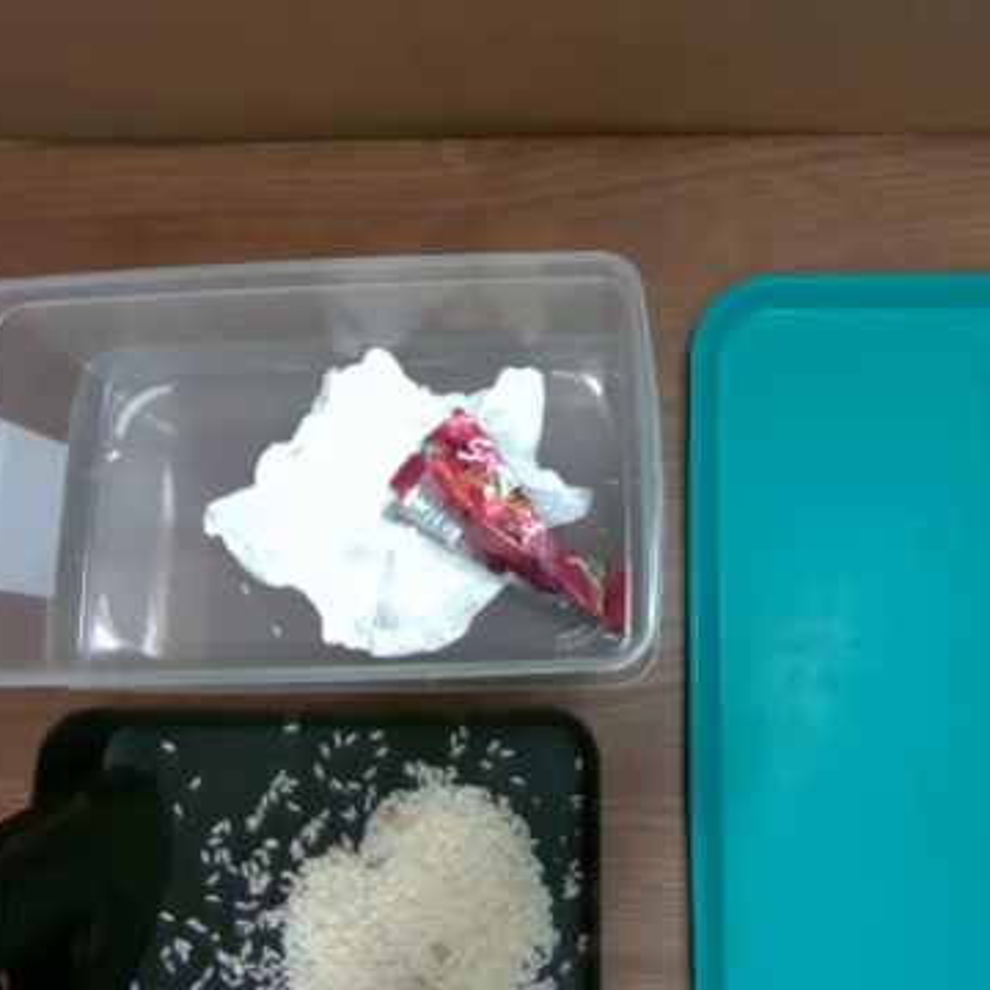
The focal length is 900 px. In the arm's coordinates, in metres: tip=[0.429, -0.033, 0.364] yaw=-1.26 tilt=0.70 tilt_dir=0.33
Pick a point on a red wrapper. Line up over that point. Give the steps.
Red wrapper: pixel (466, 504)
Going straight down, the gripper lands at: (607, 738)
Error right in the picture ≈ -0.069 m
Error up in the picture ≈ 0.108 m
Picture right, in the arm's axes = (cos(yaw), sin(yaw)) = (cos(-1.26), sin(-1.26)) = (0.306, -0.952)
Picture up, in the arm's axes = (-sin(yaw), cos(yaw)) = (0.952, 0.306)
Move = error right × picture right + error up × picture up = -0.069 × (0.306, -0.952) + 0.108 × (0.952, 0.306) = (0.082, 0.099) m
Target = tip + move = (0.429, -0.033) + (0.082, 0.099) = (0.511, 0.066) m
Length of the move = √(0.082² + 0.099²) = 0.129 m
Lined up before moving (within 0.02 m)? 0.129 ≥ 0.02, so no
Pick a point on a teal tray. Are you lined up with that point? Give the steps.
Teal tray: pixel (930, 669)
Going straight down, the gripper lands at: (607, 738)
Error right in the picture ≈ 0.164 m
Error up in the picture ≈ 0.036 m
Picture right, in the arm's axes = (cos(yaw), sin(yaw)) = (cos(-1.26), sin(-1.26)) = (0.306, -0.952)
Picture up, in the arm's axes = (-sin(yaw), cos(yaw)) = (0.952, 0.306)
Move = error right × picture right + error up × picture up = 0.164 × (0.306, -0.952) + 0.036 × (0.952, 0.306) = (0.084, -0.145) m
Target = tip + move = (0.429, -0.033) + (0.084, -0.145) = (0.513, -0.178) m
Length of the move = √(0.084² + (-0.145)²) = 0.168 m
Lined up (within 0.02 m)? 0.168 ≥ 0.02, so no
